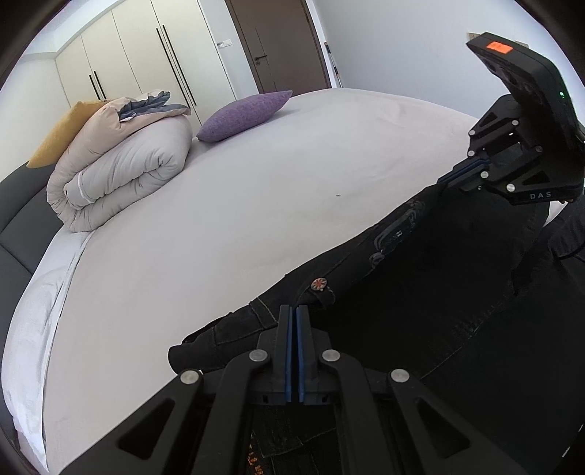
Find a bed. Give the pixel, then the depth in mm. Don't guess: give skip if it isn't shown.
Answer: column 219, row 219, 402 millimetres
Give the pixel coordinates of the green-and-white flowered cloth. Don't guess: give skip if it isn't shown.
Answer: skip
